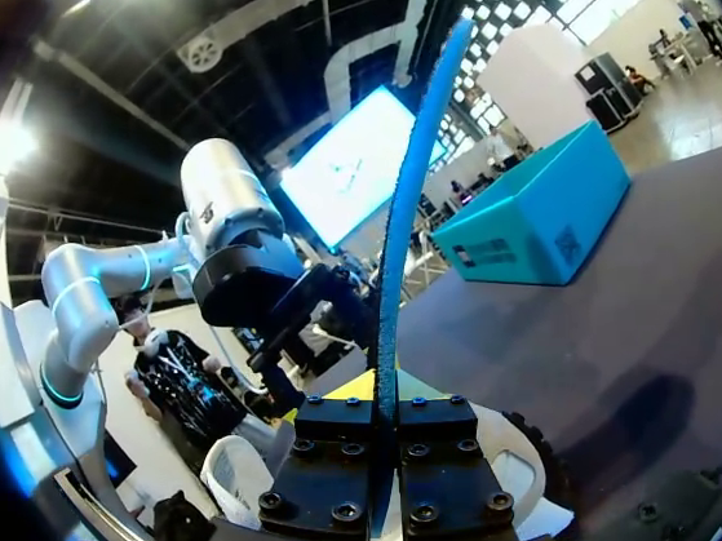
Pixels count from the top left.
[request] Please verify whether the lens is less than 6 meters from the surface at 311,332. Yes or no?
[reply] yes
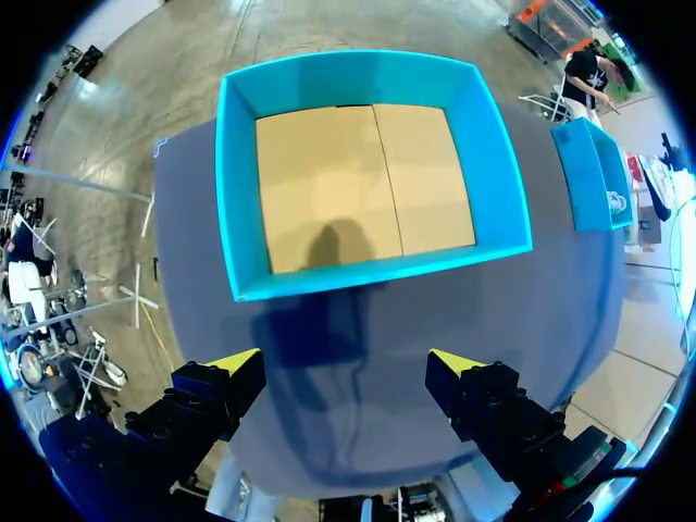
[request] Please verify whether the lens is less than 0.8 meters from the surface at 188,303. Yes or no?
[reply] yes
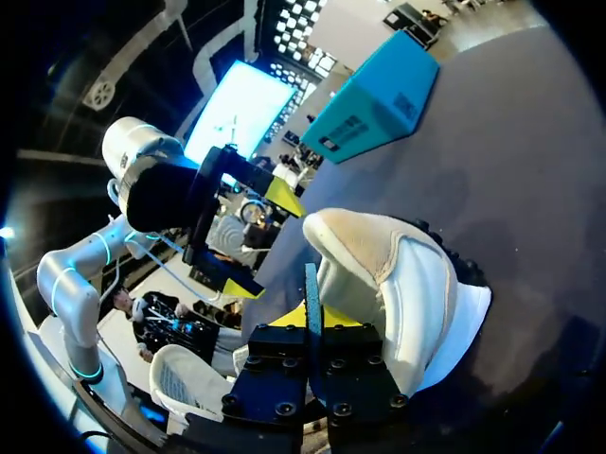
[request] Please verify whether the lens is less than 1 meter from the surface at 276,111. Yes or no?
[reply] no
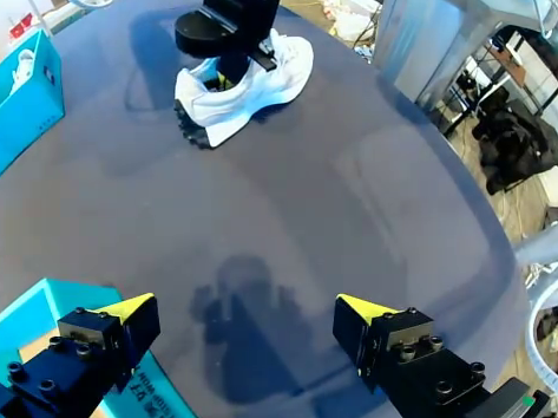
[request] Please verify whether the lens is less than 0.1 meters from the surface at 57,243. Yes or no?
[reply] no
